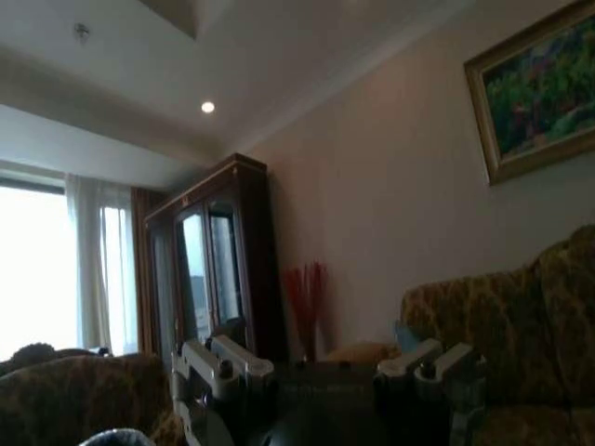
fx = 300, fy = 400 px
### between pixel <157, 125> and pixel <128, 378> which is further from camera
Pixel <157, 125>.

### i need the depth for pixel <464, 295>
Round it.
171 cm.

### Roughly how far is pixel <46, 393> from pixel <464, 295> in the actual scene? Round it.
201 cm.

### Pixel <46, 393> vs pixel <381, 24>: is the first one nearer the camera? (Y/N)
Y.

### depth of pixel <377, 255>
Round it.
228 cm.

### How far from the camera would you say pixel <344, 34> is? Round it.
235 cm.

